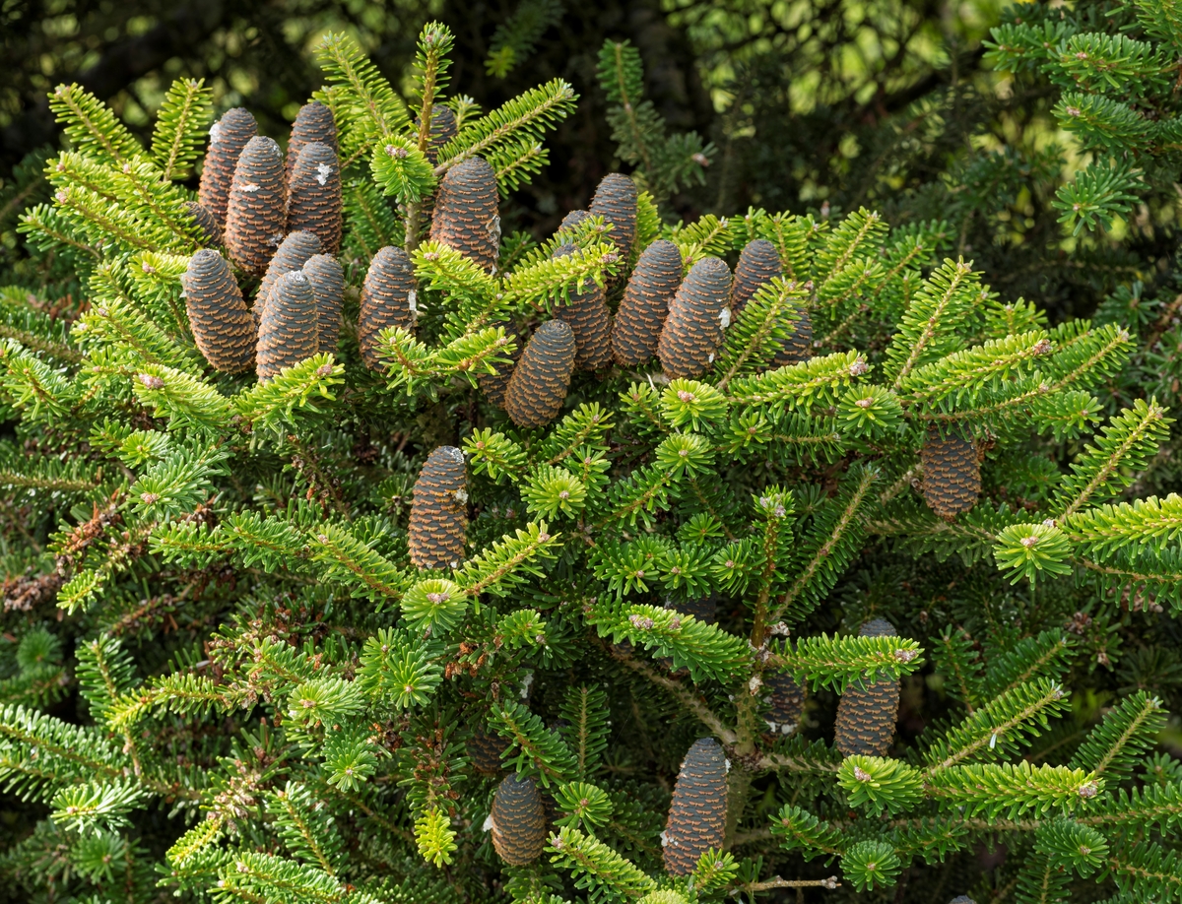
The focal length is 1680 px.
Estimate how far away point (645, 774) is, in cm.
84.4
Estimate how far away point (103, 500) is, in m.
0.80
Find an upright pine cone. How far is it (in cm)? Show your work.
Position in the image: (696, 807)
Edge pixels: (681, 874), (711, 738)
Size in the image = sqrt((711 - 681)^2 + (874 - 738)^2) = 139 px
Physical size: about 6.0 cm
Depth = focal length * physical size / size in the image = 1680 * 6.0 / 139 = 72.5 cm
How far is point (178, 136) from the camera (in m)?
0.82
